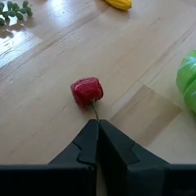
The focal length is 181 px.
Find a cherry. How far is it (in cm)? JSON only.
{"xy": [87, 91], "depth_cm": 11.3}
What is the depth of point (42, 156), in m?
0.11
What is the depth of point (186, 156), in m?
0.11
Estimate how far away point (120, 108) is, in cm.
12.7
